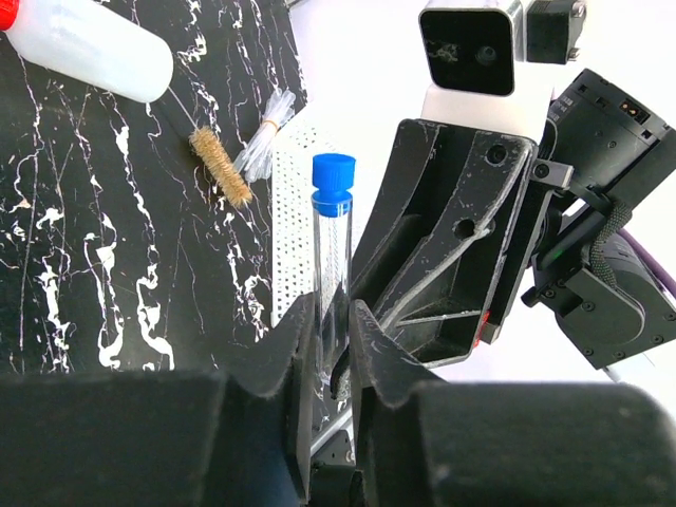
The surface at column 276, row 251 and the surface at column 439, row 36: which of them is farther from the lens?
surface at column 276, row 251
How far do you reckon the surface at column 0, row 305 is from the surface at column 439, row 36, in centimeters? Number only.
29.8
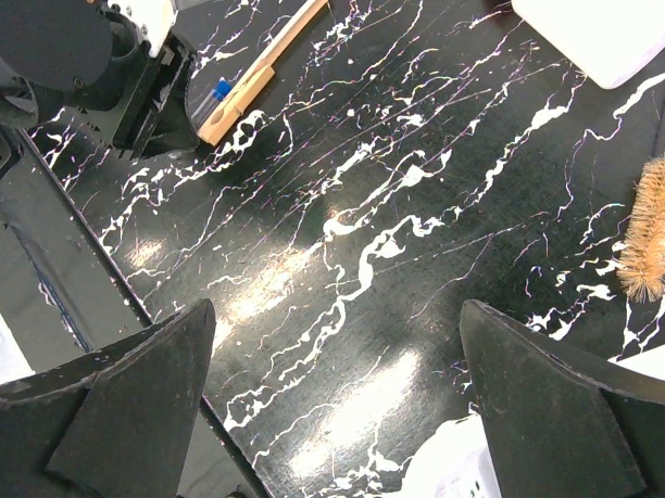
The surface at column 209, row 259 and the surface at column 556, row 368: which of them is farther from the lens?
surface at column 209, row 259
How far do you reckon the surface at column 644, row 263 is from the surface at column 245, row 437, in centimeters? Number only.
31.9
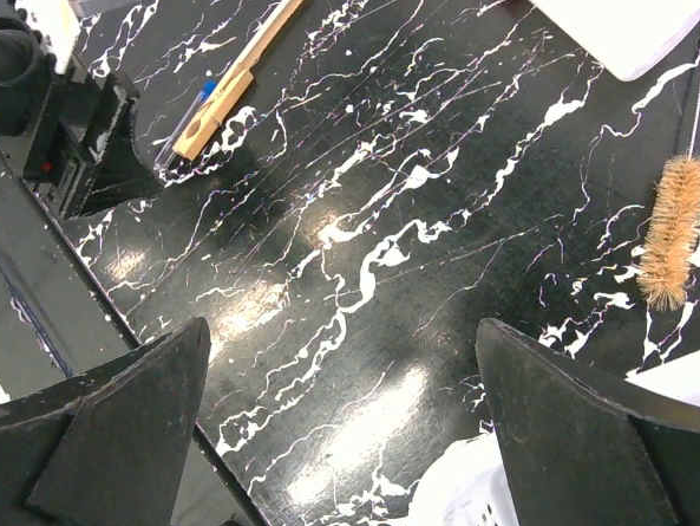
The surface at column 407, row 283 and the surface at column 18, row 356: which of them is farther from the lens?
surface at column 18, row 356
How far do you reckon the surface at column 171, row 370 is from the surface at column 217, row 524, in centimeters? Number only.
28.4
